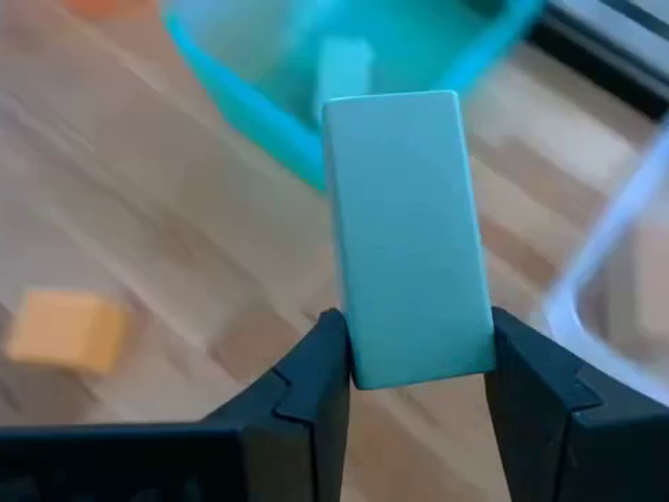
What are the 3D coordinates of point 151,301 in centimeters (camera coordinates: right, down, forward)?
(-9.0, 2.5, 23.1)

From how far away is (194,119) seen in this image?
10.54 inches

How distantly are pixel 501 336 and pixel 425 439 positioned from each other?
0.142 meters

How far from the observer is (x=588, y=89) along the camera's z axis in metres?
0.277

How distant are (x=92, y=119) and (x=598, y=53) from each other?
30.5 centimetres

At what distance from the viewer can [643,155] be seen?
0.855ft

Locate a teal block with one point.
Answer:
(407, 239)

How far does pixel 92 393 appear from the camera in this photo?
0.216m

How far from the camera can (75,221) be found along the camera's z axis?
246mm

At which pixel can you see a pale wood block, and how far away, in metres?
[652,285], 0.199 metres

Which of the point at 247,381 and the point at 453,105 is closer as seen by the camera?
the point at 453,105

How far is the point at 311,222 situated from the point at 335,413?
17.2 cm

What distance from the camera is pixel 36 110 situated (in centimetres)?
27.0

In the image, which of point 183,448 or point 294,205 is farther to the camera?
point 294,205

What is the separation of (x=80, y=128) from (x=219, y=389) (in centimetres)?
16.8

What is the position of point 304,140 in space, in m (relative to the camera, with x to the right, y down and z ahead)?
(-0.013, -0.050, 0.207)

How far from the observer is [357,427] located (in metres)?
0.210

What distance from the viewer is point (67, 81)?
0.907ft

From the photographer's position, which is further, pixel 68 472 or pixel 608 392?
pixel 608 392
